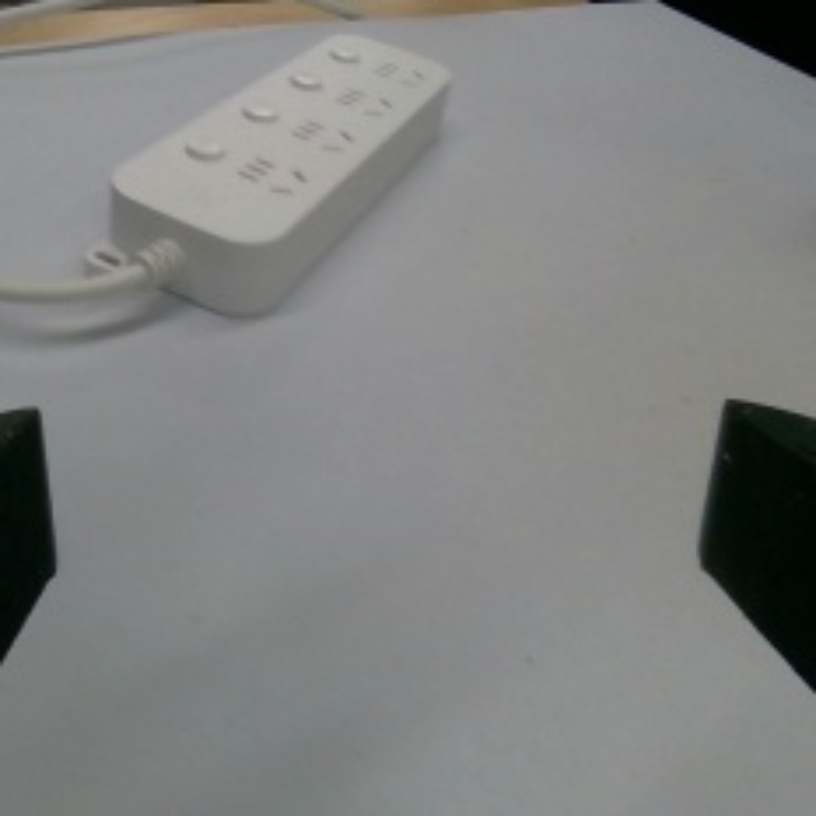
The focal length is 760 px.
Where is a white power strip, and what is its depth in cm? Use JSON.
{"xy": [264, 176], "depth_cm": 27.7}
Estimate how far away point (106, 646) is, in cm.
17.7
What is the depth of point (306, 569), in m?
0.20
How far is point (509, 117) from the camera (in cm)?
42.5
